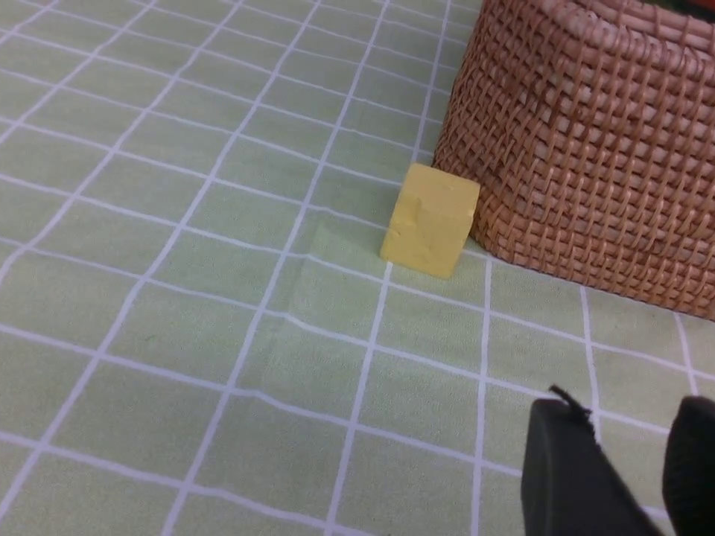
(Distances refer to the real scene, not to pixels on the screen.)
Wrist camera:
A straight line from point (150, 336) to point (450, 504) would be 12.5 centimetres long.
A straight line from point (597, 278) to point (608, 280) would be 0.6 centimetres long.
A straight line from point (301, 455) to point (283, 470) would be 0.8 centimetres long.
Of point (608, 280) and point (301, 455), the shallower in depth is point (301, 455).
Seen from the camera, point (150, 336) lies at a depth of 25.2 centimetres.
